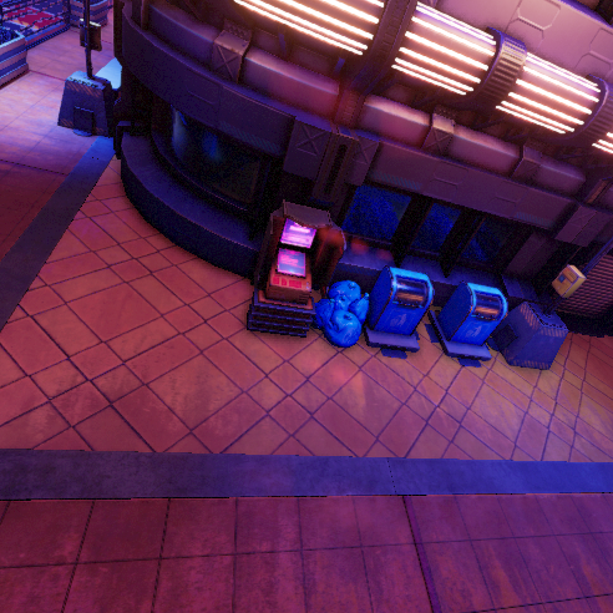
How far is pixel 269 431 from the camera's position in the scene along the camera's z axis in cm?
527

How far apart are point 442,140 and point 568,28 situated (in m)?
2.11

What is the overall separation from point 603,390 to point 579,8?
7118 millimetres

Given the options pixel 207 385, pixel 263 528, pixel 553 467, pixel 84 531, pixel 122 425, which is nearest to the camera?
pixel 84 531

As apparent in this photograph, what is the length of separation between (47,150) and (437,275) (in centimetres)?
845

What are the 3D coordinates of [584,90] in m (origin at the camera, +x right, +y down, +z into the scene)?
(3.89, -3.01, 5.17)

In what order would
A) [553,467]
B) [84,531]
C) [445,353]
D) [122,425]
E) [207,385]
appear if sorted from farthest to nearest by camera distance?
[445,353] → [553,467] → [207,385] → [122,425] → [84,531]

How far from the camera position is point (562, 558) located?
5.06m

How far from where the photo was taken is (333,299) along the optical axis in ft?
21.8

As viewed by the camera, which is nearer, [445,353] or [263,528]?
[263,528]

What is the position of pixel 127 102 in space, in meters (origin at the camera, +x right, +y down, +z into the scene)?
(-3.75, -4.33, 8.70)

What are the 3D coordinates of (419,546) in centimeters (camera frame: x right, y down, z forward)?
(135, 284, 470)

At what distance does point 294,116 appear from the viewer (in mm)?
5501

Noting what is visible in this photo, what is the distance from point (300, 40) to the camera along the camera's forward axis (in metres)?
5.28

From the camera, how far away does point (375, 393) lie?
625 centimetres

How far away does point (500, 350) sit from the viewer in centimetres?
798

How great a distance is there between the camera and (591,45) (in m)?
5.24

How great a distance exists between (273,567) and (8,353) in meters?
3.96

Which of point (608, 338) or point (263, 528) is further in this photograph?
point (608, 338)

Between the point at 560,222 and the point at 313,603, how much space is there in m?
7.41

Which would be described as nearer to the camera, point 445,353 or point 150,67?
point 150,67

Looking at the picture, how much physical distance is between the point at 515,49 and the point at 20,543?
7.48 metres

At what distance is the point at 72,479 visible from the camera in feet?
14.1
